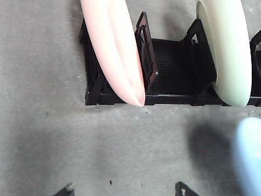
Question: Alignment to the pale green plate seen at (x=224, y=38), two components please: lateral and vertical.
Answer: Right 11.1 cm and up 5.1 cm.

Question: What's the depth of the pale green plate seen at (x=224, y=38) in this frame?
Answer: 31.8 cm.

